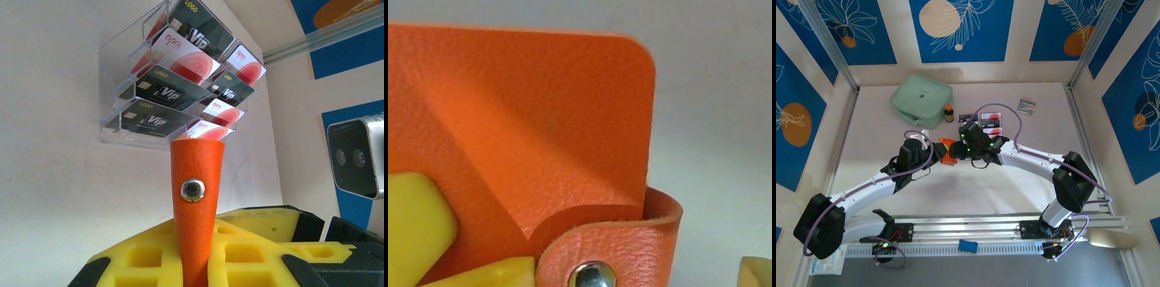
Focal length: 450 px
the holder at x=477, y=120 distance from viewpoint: 8.2 centimeters
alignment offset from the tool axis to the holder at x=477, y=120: 3.0 centimeters to the left, 3.5 centimeters up
